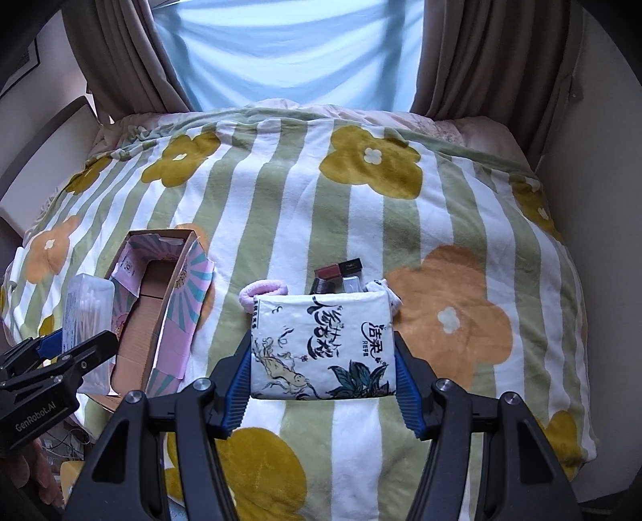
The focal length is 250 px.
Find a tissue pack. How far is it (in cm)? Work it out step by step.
Location: (323, 346)
Edges: (250, 348), (394, 343)
Apparent size = sqrt((394 - 250)**2 + (348 - 343)**2) = 144 px
Real size ~ 6.1 cm
Depth = focal length * real size / apparent size = 250 * 6.1 / 144 = 10.6 cm
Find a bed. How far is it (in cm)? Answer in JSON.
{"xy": [280, 209], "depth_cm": 49.5}
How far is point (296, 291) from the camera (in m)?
0.426
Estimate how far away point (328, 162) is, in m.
0.541
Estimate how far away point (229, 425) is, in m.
0.065
